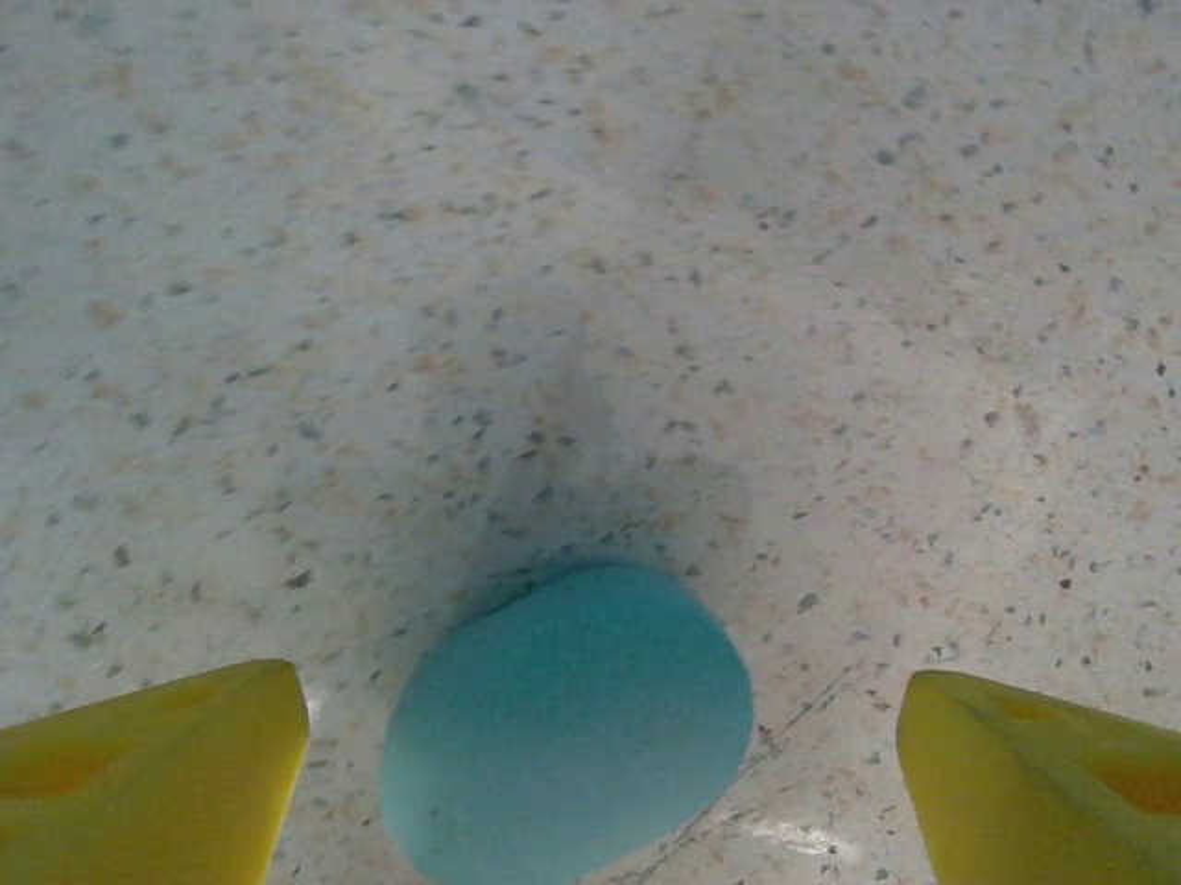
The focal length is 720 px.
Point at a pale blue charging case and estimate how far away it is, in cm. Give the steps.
Pixel: (580, 719)
Edges: (386, 823), (730, 646)
Size in the image = sqrt((730 - 386)**2 + (823 - 646)**2) = 387 px
Real size ~ 6.0 cm
Depth = focal length * real size / size in the image = 720 * 6.0 / 387 = 11.2 cm
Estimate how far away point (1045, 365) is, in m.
0.135
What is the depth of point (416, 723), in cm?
11.1
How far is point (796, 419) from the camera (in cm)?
13.0
